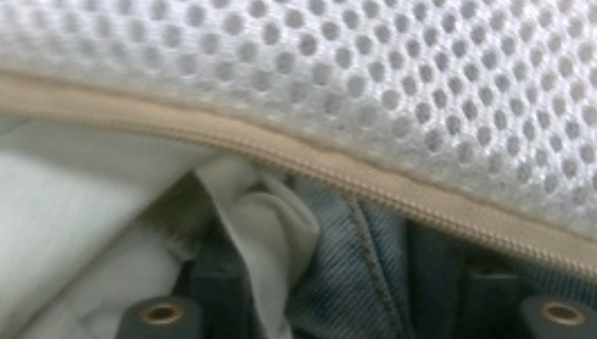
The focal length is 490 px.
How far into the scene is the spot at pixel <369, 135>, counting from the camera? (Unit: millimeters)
82mm
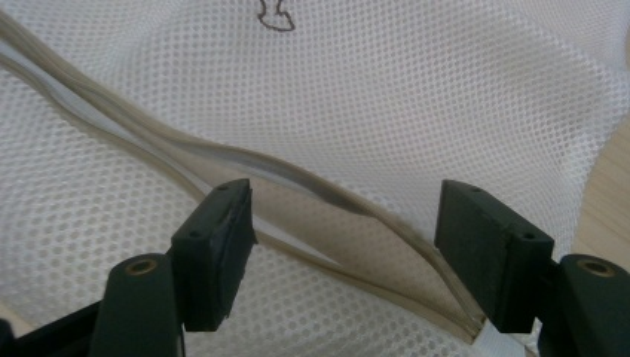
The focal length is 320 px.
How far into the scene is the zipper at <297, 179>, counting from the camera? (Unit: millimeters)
137mm
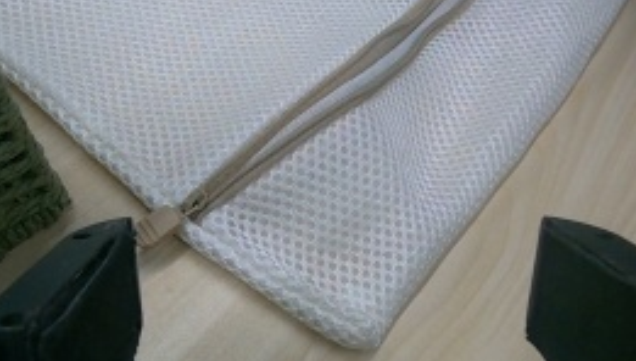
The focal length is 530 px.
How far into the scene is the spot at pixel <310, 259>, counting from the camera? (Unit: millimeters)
180mm
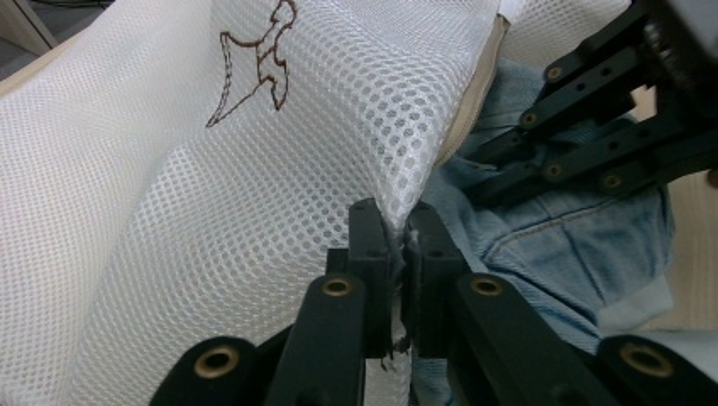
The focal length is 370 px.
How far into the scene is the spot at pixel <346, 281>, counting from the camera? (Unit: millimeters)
74mm
